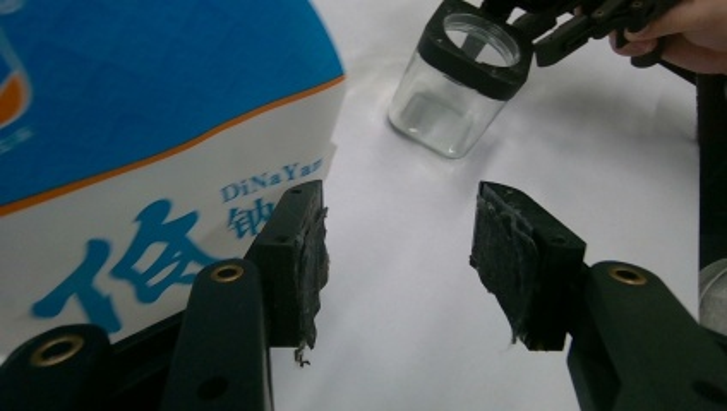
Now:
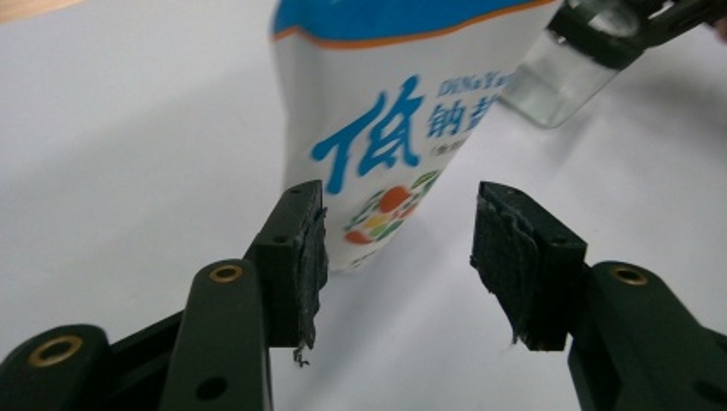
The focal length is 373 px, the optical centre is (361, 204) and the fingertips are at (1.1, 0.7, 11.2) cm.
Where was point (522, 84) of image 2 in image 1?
[426, 113]
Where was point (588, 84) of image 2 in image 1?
[484, 113]
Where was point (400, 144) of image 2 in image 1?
[187, 263]
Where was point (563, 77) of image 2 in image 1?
[468, 101]
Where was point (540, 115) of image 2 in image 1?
[447, 145]
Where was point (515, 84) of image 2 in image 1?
[419, 113]
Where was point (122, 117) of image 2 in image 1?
out of view
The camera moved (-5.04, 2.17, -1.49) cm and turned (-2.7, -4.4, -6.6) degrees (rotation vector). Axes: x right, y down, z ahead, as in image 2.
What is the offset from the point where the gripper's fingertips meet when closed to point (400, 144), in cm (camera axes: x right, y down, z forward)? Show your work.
Match in image 1: (187, 263)
Lens distortion: small
Without the rotation = (187, 263) rotated by (2.7, 4.4, 6.6) degrees = (217, 226)
Parallax in x = 217 - 400 = -183 px
Pixels from centre = 217 - 361 = -144 px
Depth = (focal length · move right - pixels from centre · move ahead) / parallax = (373 · (-5.04) - (-144) · (-1.49)) / (-183) = (-1879.92 - 214.56) / (-183) = -2094.48 / (-183) = 11.4 cm
Right of the camera = (x - centre x) · depth / focal length = (400 - 361) · 11.4 / 373 = 1.2 cm
Down from the camera = (y - centre y) · depth / focal length = (144 - 204) · 11.4 / 373 = -1.8 cm
From the fingertips = (right, down, depth) - fingertips = (1.2, -1.8, 11.4) - (1.1, 0.7, 11.2) = (0.1, -2.5, 0.2) cm
Between the fingers? no
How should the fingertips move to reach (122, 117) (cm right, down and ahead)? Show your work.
Match in image 1: out of view, so can't triangulate
Depth by eye ≈ 21.0 cm
Right of the camera ≈ -13.6 cm
Down from the camera ≈ -5.0 cm
From the fingertips = (right, down, depth) - fingertips = (-13.6, -5.0, 21.0) - (1.1, 0.7, 11.2) = (-14.7, -5.7, 9.8) cm
Between the fingers? no
